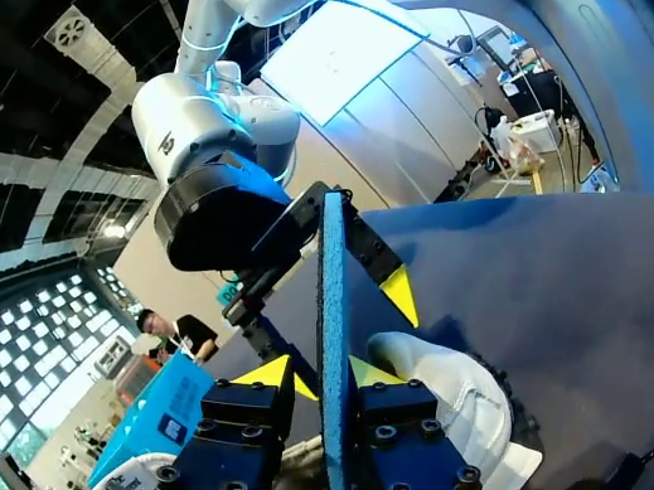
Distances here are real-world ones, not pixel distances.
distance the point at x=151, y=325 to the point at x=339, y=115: 2.15 metres.
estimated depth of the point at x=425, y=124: 2.12 metres.
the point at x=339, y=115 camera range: 1.96 metres.
